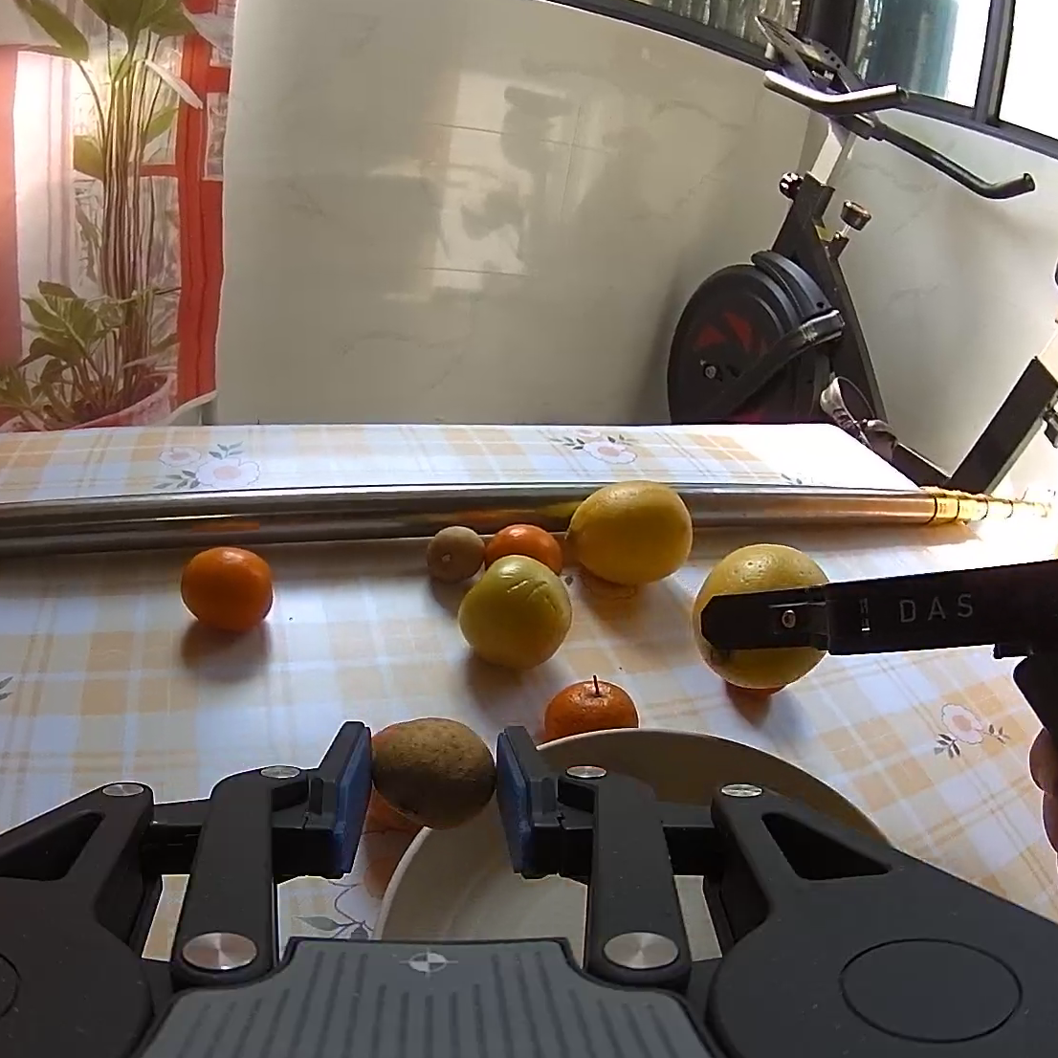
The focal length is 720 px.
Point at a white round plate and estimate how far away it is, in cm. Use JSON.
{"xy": [779, 767], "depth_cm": 23.9}
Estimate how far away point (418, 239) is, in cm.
132.2
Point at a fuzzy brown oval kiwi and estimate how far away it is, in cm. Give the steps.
Pixel: (434, 769)
Edge pixels: (431, 828), (435, 717)
Apparent size = sqrt((435 - 431)^2 + (828 - 717)^2) = 111 px
Real size: about 2.3 cm
Depth = focal length * real size / apparent size = 720 * 2.3 / 111 = 14.9 cm
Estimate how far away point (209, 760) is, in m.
0.25
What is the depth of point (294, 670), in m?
0.29
